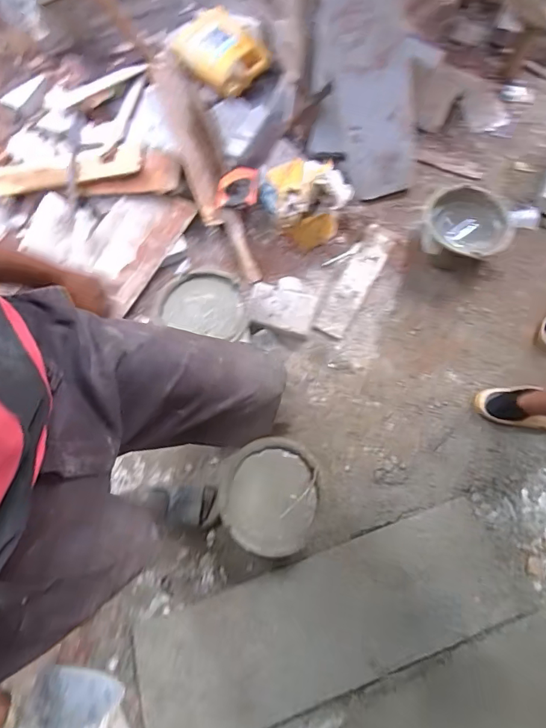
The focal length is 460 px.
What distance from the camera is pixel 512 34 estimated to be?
1.694 m

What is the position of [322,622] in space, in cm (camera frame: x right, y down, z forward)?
(12.3, 62.7, 122.4)

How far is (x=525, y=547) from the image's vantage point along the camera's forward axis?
50.88 inches

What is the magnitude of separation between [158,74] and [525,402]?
1621 mm

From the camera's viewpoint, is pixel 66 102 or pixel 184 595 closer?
pixel 184 595

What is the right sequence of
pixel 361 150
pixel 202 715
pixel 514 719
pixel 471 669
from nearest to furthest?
pixel 514 719 → pixel 471 669 → pixel 202 715 → pixel 361 150

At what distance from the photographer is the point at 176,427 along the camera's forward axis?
27.57 inches

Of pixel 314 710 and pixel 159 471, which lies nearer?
pixel 314 710

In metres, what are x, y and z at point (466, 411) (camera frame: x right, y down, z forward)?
(0.571, 0.134, 1.385)

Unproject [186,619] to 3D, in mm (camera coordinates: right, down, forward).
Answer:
(-225, 661, 1312)

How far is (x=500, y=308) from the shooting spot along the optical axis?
57.87 inches

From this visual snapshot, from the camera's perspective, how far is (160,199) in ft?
5.036

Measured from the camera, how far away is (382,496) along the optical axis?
4.406 ft

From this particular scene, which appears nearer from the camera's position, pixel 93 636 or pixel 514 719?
pixel 514 719

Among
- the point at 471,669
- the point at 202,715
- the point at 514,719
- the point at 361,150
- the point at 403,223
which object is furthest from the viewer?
the point at 403,223

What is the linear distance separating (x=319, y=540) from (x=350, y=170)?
1.130 meters

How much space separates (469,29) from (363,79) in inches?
30.44

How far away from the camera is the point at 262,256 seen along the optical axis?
1.567 meters

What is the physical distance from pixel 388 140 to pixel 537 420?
3.210 feet

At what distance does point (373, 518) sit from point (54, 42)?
2.094 m

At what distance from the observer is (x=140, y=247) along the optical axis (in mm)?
1519

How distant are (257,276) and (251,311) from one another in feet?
0.479

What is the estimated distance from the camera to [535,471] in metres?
1.303
